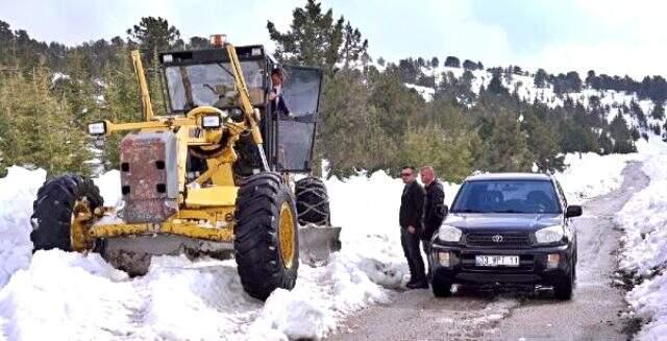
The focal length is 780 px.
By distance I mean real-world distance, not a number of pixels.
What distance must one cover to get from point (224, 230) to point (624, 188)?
33.3m

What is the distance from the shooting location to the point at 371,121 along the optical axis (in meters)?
38.4

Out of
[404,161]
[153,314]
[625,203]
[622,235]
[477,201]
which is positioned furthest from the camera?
[404,161]

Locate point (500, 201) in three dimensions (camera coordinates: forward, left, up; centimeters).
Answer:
(1037, -223, -42)

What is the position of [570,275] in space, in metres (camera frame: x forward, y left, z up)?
(8.96, -2.73, -1.21)

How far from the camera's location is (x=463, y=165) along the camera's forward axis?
147ft

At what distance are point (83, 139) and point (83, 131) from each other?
816mm

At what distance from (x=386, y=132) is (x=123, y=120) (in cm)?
1825

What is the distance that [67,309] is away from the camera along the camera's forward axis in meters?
6.41

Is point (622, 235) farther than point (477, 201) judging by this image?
Yes

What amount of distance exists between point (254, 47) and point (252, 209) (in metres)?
3.13

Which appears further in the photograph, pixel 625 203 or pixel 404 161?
pixel 404 161

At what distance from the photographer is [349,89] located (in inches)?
1256

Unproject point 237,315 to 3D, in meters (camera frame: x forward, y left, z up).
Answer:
(7.16, 0.89, -1.33)

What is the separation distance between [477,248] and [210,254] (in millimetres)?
3107

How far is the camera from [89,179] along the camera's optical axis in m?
8.73

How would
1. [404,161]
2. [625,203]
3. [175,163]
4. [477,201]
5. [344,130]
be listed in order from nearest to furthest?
[175,163]
[477,201]
[625,203]
[344,130]
[404,161]

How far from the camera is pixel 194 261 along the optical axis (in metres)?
8.59

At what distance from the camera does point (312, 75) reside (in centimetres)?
1122

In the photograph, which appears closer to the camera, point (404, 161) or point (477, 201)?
point (477, 201)

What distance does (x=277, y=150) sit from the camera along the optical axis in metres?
10.9

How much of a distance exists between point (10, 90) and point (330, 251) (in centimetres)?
2882

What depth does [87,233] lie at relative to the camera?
845 centimetres
